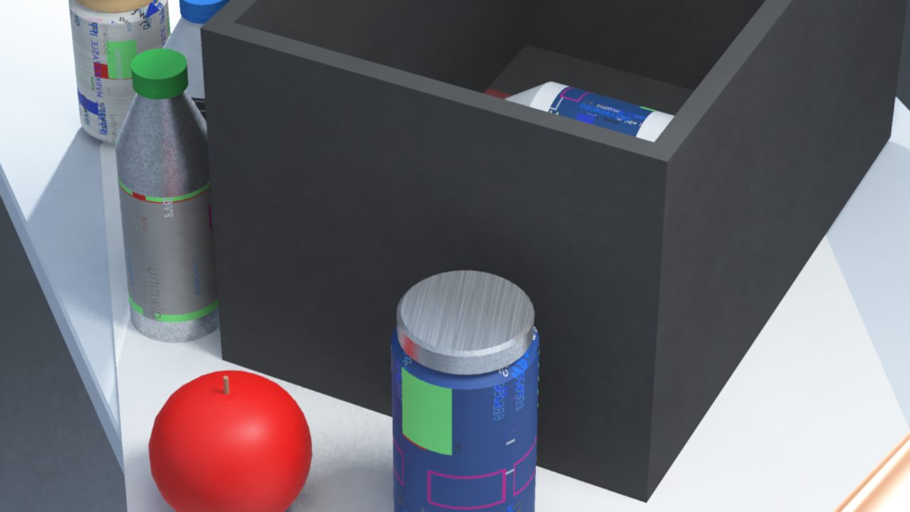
<question>How far away from the viewer does the spot at pixel [120, 109] sit?</question>
<answer>1.65 m</answer>
<question>I need the actual distance from the bottle at [166, 204] to the jar at [464, 396], not the on-screen one.</question>
<answer>0.25 m</answer>
<question>How much farther than the spot at pixel [689, 322] is the spot at pixel [32, 225] from the camera?</question>
<answer>0.22 m</answer>
<question>What depth does the camera see the jar at [464, 396] at?</question>
<answer>1.29 m</answer>
<question>What's the range from the camera to the bottle at [166, 204]?</question>
<answer>1.46 m</answer>
<question>Range to the spot at pixel [411, 248]?</question>
<answer>1.39 m</answer>
<question>Any idea how far the spot at pixel [731, 129] is from the spot at pixel [689, 322]?</question>
<answer>0.11 m</answer>
<question>Estimate how far the spot at pixel [120, 109] lies from the spot at pixel [679, 271] in the physical scene.</question>
<answer>0.45 m</answer>
